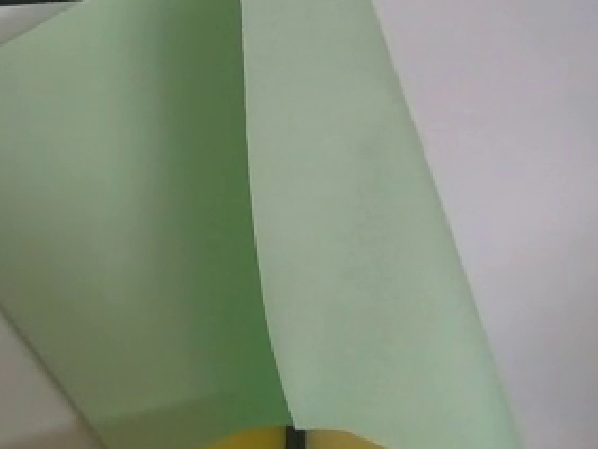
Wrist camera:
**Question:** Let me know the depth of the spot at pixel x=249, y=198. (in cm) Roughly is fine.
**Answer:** about 11 cm

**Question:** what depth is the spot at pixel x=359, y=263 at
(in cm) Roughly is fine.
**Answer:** about 12 cm

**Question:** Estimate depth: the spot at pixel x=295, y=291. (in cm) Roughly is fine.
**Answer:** about 11 cm

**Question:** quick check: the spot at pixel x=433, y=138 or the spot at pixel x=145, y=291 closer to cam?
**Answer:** the spot at pixel x=145, y=291

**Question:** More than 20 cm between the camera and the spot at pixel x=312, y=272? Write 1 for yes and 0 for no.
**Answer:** 0

